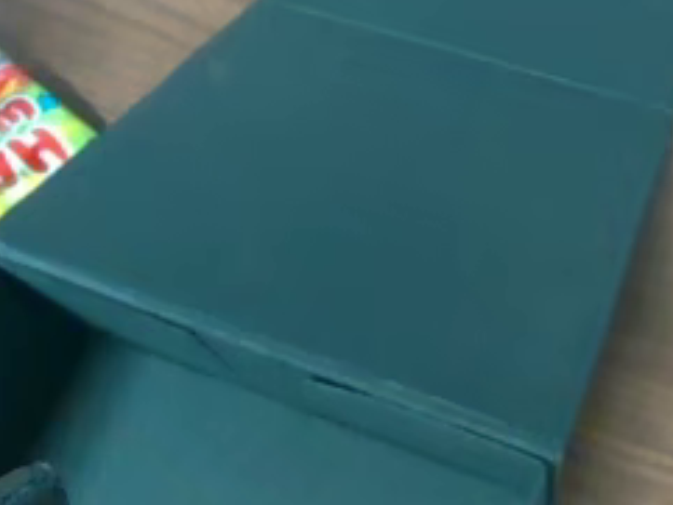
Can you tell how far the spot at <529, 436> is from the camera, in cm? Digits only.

26

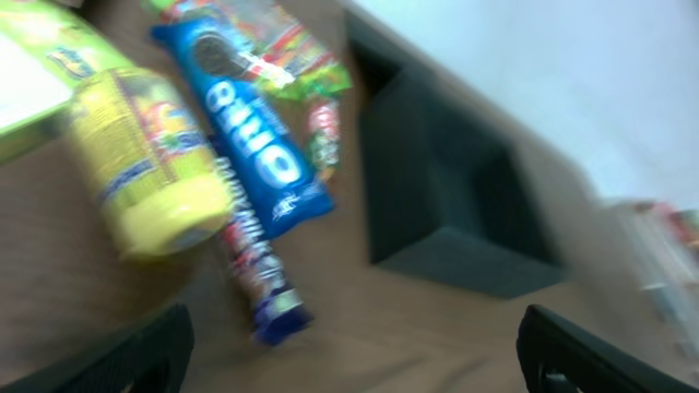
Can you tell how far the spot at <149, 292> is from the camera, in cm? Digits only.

19

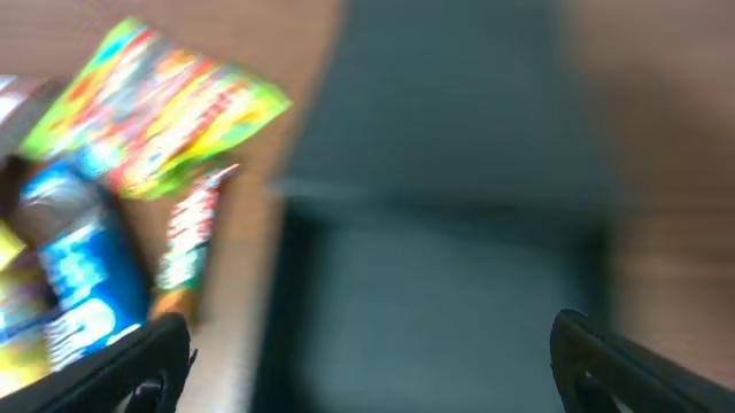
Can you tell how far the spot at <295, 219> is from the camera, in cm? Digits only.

30

